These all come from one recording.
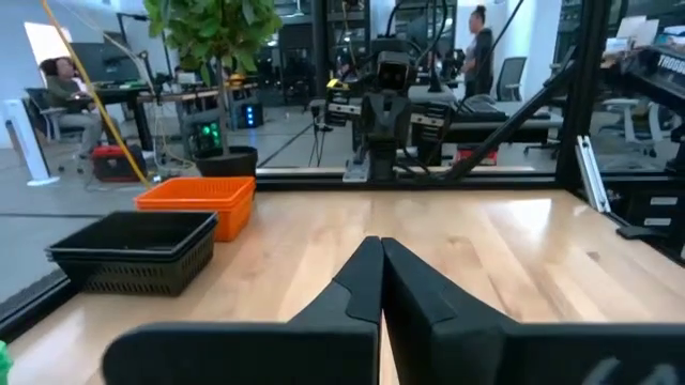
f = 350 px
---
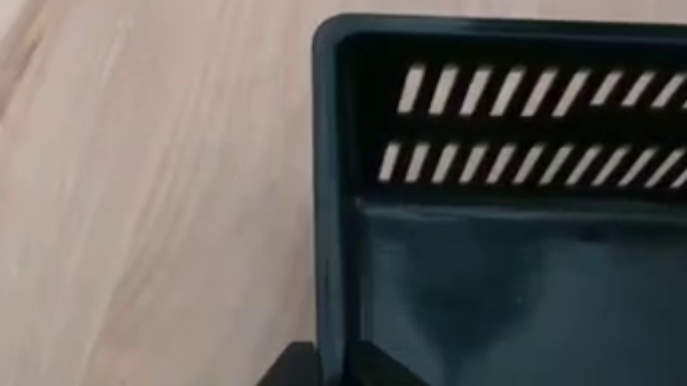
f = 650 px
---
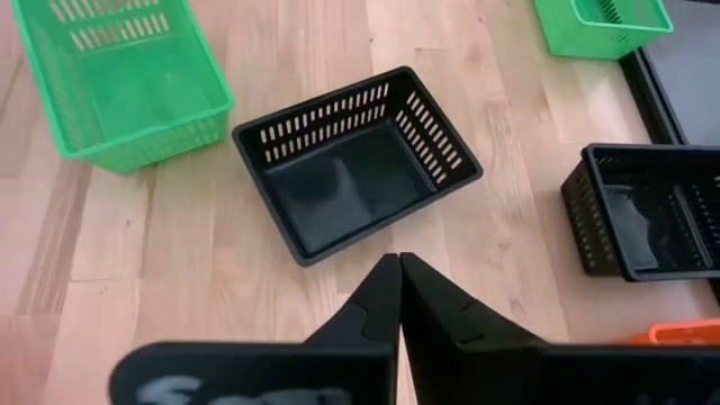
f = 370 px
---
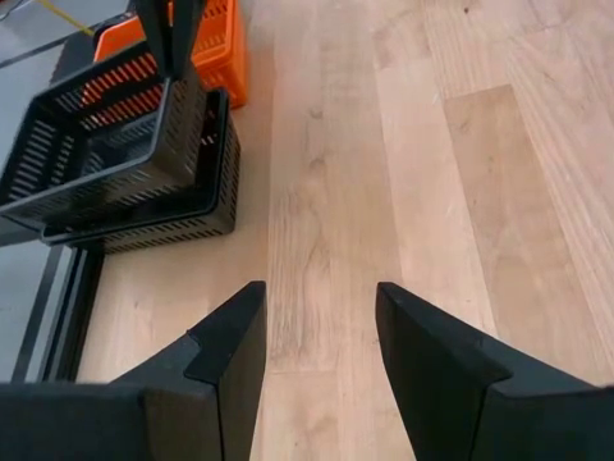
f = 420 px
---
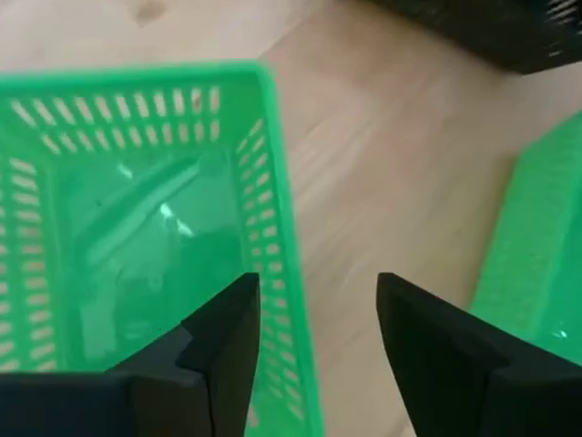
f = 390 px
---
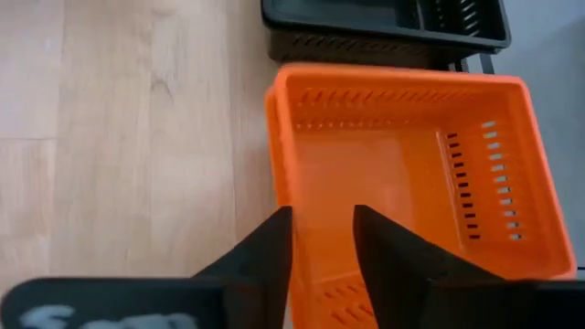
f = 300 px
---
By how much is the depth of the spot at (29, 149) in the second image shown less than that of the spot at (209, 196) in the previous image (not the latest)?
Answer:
0.03 m
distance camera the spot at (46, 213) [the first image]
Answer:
around 2.96 m
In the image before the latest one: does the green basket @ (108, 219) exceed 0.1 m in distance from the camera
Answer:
yes
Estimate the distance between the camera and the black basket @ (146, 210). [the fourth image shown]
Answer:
around 0.28 m
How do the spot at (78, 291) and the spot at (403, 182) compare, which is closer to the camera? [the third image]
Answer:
the spot at (78, 291)
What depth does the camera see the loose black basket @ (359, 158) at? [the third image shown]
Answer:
around 0.32 m
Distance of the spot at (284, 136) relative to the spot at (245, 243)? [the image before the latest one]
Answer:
around 0.06 m
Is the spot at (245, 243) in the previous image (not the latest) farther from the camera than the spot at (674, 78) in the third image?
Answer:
no
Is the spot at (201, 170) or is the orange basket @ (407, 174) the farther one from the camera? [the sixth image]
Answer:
the orange basket @ (407, 174)
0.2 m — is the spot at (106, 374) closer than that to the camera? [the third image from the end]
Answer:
no
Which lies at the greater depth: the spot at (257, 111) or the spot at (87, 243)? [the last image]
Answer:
the spot at (257, 111)
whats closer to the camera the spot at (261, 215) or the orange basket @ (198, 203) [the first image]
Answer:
the orange basket @ (198, 203)
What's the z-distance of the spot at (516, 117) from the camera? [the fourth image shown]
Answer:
around 0.30 m
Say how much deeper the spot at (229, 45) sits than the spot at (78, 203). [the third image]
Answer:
around 0.07 m
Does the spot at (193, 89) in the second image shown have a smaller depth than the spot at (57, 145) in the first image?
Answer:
yes
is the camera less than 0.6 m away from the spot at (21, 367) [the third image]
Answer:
yes
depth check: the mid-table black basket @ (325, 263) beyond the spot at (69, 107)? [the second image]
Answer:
no
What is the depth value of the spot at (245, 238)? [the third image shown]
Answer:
around 0.28 m
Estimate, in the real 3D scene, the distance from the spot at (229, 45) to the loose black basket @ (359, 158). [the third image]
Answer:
around 0.16 m
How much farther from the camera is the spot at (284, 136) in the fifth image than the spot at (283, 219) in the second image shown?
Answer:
0.05 m
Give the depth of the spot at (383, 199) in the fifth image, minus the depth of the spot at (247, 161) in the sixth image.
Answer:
0.04 m
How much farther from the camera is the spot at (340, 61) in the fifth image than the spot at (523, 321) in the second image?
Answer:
0.06 m
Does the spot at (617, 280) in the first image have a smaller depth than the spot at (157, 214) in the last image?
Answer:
no
